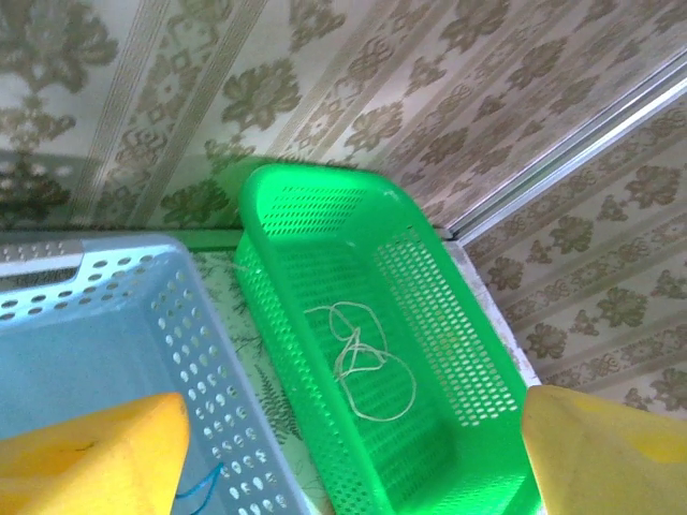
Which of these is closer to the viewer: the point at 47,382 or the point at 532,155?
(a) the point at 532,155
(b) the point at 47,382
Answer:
(b)
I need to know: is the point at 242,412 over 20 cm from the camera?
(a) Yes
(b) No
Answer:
(a)
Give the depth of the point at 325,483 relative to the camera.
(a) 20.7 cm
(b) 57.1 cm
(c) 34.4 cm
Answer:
(c)
